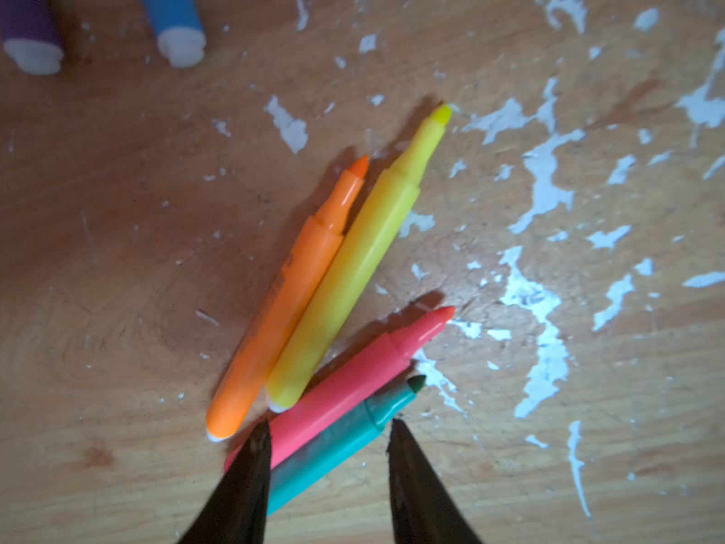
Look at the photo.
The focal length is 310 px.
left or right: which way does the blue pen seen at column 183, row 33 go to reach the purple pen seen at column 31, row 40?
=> left
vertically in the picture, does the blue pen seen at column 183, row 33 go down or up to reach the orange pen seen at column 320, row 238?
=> down
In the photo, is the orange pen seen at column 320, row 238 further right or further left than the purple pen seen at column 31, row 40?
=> right
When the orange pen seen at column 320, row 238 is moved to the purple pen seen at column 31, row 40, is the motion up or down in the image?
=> up
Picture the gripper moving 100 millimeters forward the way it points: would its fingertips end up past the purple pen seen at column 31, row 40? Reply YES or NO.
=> YES.
